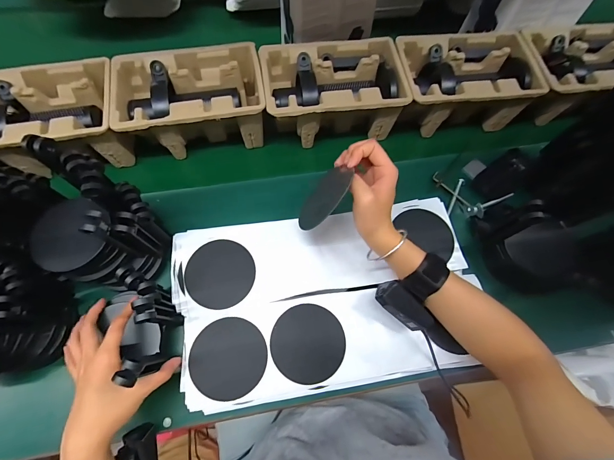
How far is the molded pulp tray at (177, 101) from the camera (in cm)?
51.7
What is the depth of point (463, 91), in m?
0.50
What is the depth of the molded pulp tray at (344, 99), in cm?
53.0
